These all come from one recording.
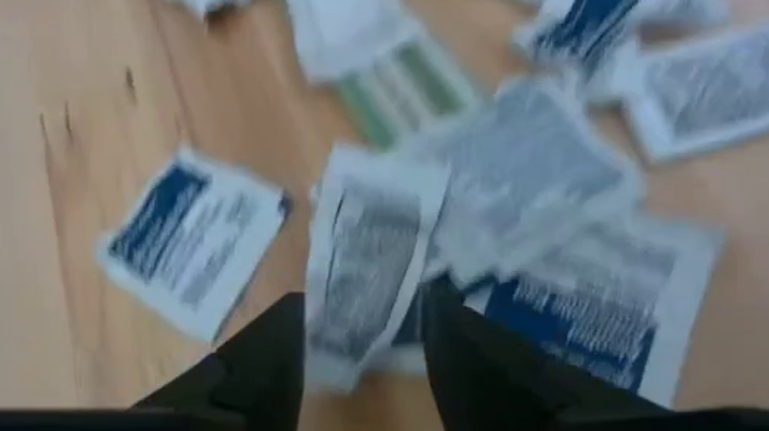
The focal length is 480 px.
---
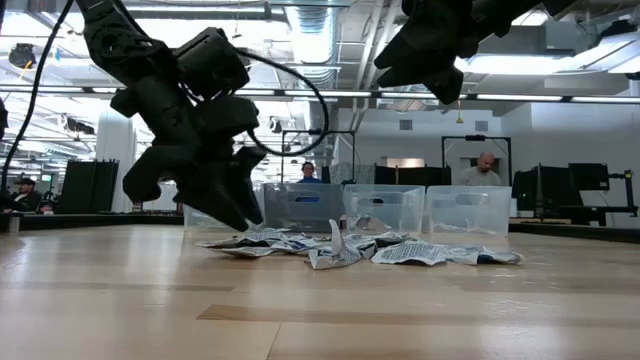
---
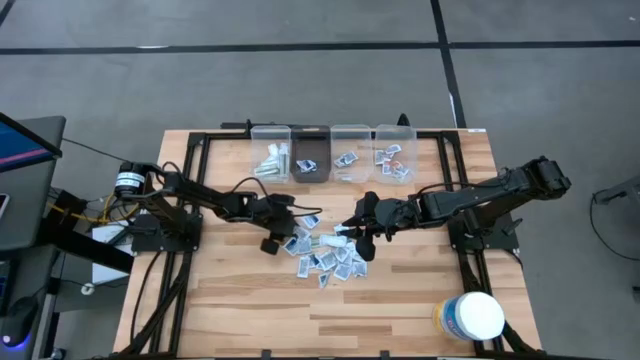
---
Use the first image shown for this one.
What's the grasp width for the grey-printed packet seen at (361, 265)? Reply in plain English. The real width of the grey-printed packet seen at (361, 265) is roughly 3.1 centimetres.
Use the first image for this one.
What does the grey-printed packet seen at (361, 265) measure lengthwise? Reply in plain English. The longest measurement of the grey-printed packet seen at (361, 265) is around 6.6 centimetres.
